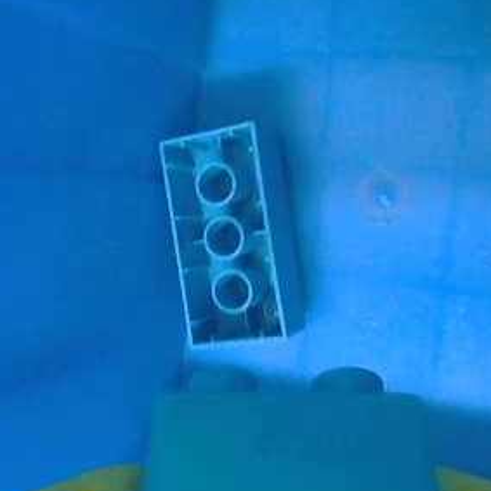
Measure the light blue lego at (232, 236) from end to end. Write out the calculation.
Physical size ≈ 6.2 cm
Endpoints: (216, 131), (249, 339)
Size in pixels = √((249 − 216)² + (339 − 131)²) = 211 px
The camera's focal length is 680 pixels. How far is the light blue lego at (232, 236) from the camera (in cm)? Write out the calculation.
Distance = focal length × physical size ÷ size in pixels = 680 × 6.2 ÷ 211 = 20.0 cm
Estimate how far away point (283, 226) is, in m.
0.205
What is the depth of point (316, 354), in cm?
21.8
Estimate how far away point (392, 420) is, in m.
0.080
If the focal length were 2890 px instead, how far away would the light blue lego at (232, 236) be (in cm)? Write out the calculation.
Distance = focal length × physical size ÷ size in pixels = 2890 × 6.2 ÷ 211 = 84.9 cm
